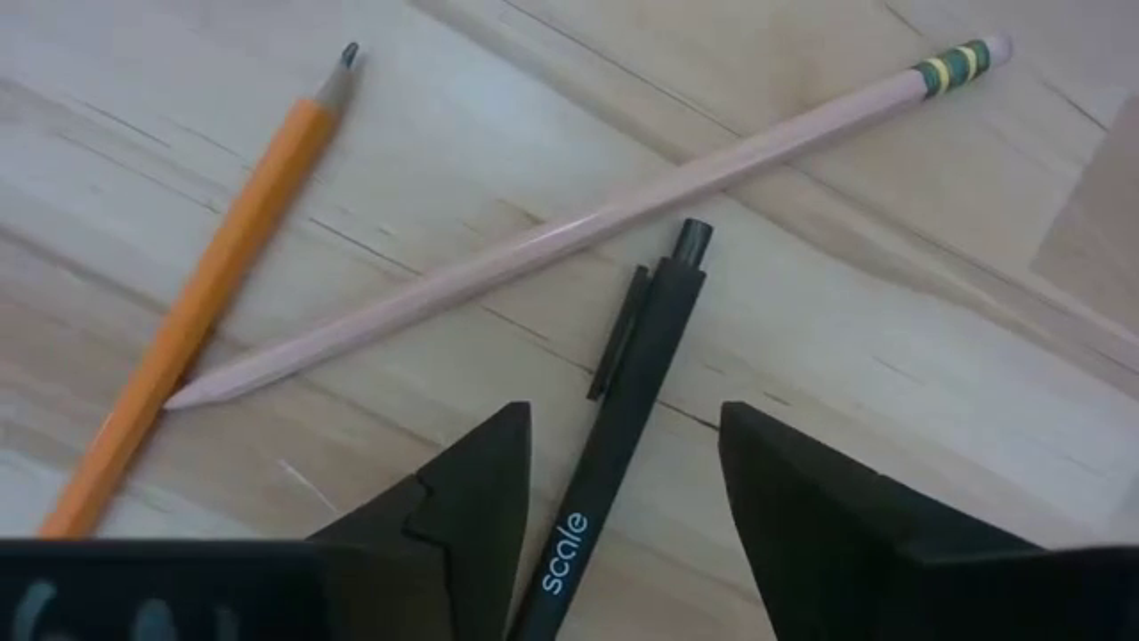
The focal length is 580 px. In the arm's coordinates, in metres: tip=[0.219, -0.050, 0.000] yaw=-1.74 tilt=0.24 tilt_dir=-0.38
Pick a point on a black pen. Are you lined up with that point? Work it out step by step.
Black pen: at (614, 419)
Where the gripper would land: (621, 408)
Error right in the image ≈ -0.002 m
Error up in the image ≈ -0.002 m
Image right, in the arm's axes = (cos(yaw), sin(yaw)) = (cos(-1.74), sin(-1.74)) = (-0.168, -0.986)
Image up, in the arm's axes = (-sin(yaw), cos(yaw)) = (0.986, -0.168)
Move = error right * image right + error up * image up = -0.002 * (-0.168, -0.986) + (-0.002) * (0.986, -0.168) = (-0.002, 0.002) m
New position = tip + move = (0.219, -0.050) + (-0.002, 0.002) = (0.217, -0.048) m
Length of the move = sqrt((-0.002)^2 + 0.002^2) = 0.003 m
Lined up (within 0.02 m)? 0.003 < 0.02, so yes
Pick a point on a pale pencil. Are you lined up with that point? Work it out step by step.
Pale pencil: at (588, 221)
Where the gripper would land: (621, 408)
Error right in the image ≈ -0.006 m
Error up in the image ≈ 0.037 m
Image right, in the arm's axes = (cos(yaw), sin(yaw)) = (cos(-1.74), sin(-1.74)) = (-0.168, -0.986)
Image up, in the arm's axes = (-sin(yaw), cos(yaw)) = (0.986, -0.168)
Move = error right * image right + error up * image up = -0.006 * (-0.168, -0.986) + 0.037 * (0.986, -0.168) = (0.037, 0.000) m
New position = tip + move = (0.219, -0.050) + (0.037, 0.000) = (0.256, -0.050) m
Length of the move = sqrt(0.037^2 + 0.000^2) = 0.037 m
Lined up (within 0.02 m)? 0.037 >= 0.02, so no
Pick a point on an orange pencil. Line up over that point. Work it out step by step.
Orange pencil: at (205, 303)
Where the gripper would land: (621, 408)
Error right in the image ≈ -0.082 m
Error up in the image ≈ 0.022 m
Image right, in the arm's axes = (cos(yaw), sin(yaw)) = (cos(-1.74), sin(-1.74)) = (-0.168, -0.986)
Image up, in the arm's axes = (-sin(yaw), cos(yaw)) = (0.986, -0.168)
Move = error right * image right + error up * image up = -0.082 * (-0.168, -0.986) + 0.022 * (0.986, -0.168) = (0.035, 0.077) m
New position = tip + move = (0.219, -0.050) + (0.035, 0.077) = (0.254, 0.027) m
Length of the move = sqrt(0.035^2 + 0.077^2) = 0.085 m
Lined up to begin with (within 0.02 m)? 0.085 >= 0.02, so no
